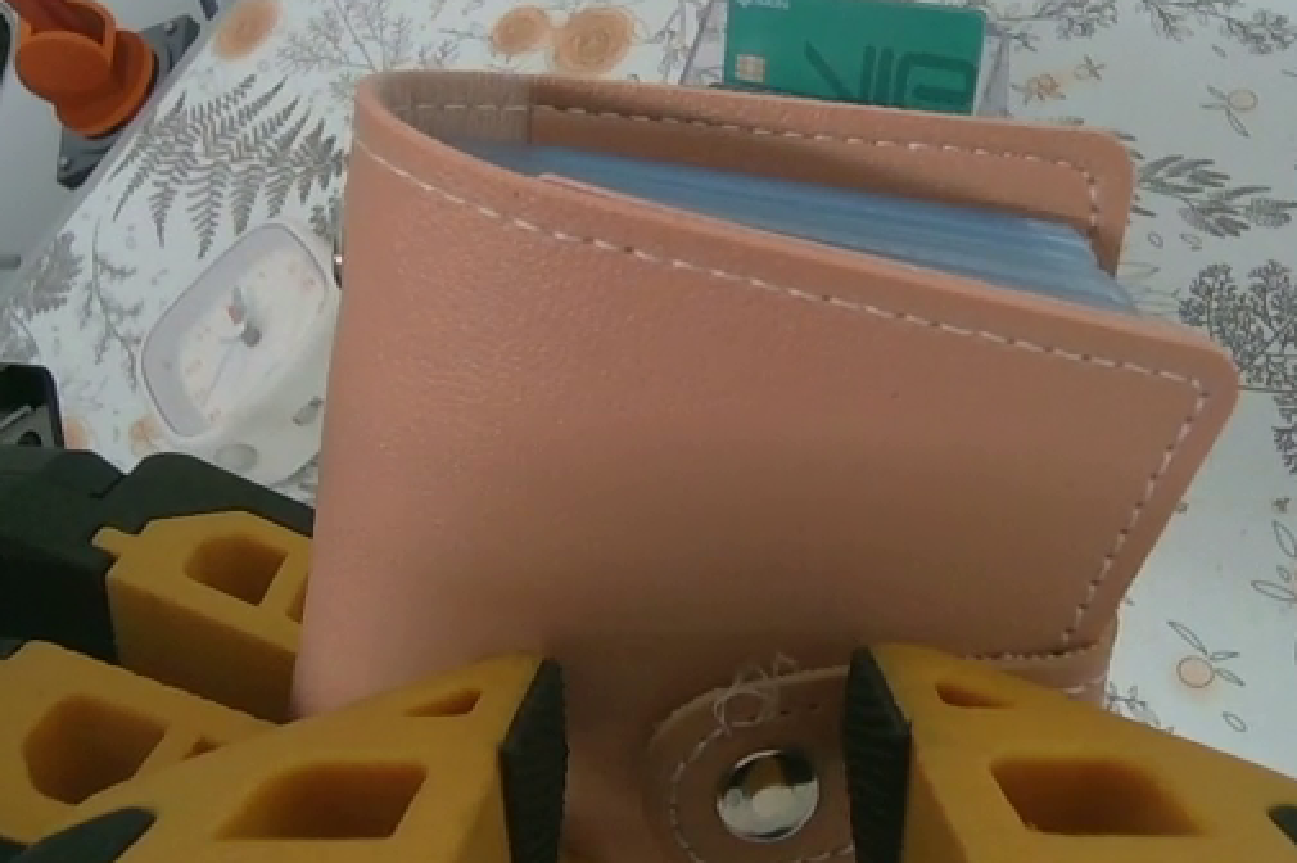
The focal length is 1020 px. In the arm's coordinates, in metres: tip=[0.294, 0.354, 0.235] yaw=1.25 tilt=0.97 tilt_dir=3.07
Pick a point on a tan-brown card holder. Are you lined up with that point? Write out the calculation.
Tan-brown card holder: at (725, 409)
Going straight down, the gripper lands at: (707, 698)
Gap right in the image ~ 0.011 m
Gap up in the image ~ 0.017 m
Image right, in the arm's axes = (cos(yaw), sin(yaw)) = (cos(1.25), sin(1.25)) = (0.315, 0.949)
Image up, in the arm's axes = (-sin(yaw), cos(yaw)) = (-0.949, 0.315)
Move = gap right * image right + gap up * image up = 0.011 * (0.315, 0.949) + 0.017 * (-0.949, 0.315) = (-0.013, 0.016) m
Goal = tip + move = (0.294, 0.354) + (-0.013, 0.016) = (0.281, 0.370) m
Distance to move = sqrt((-0.013)**2 + 0.016**2) = 0.021 m
Lined up (within 0.02 m)? 0.021 >= 0.02, so no
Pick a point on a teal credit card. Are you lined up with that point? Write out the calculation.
Teal credit card: at (853, 50)
Going straight down, the gripper lands at: (707, 698)
Gap right in the image ~ -0.005 m (measured parallel to the ground, though from here the point appears right of the landing spot)
Gap up in the image ~ 0.211 m
Image right, in the arm's axes = (cos(yaw), sin(yaw)) = (cos(1.25), sin(1.25)) = (0.315, 0.949)
Image up, in the arm's axes = (-sin(yaw), cos(yaw)) = (-0.949, 0.315)
Move = gap right * image right + gap up * image up = -0.005 * (0.315, 0.949) + 0.211 * (-0.949, 0.315) = (-0.202, 0.062) m
Goal = tip + move = (0.294, 0.354) + (-0.202, 0.062) = (0.092, 0.416) m
Distance to move = sqrt((-0.202)**2 + 0.062**2) = 0.211 m
Lined up (within 0.02 m)? 0.211 >= 0.02, so no
